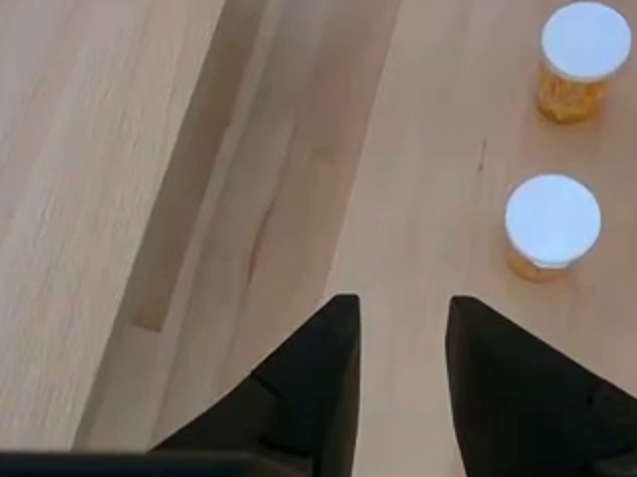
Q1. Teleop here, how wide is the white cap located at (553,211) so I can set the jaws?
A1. 4.4 centimetres

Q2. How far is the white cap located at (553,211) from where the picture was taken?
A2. 32.1 centimetres

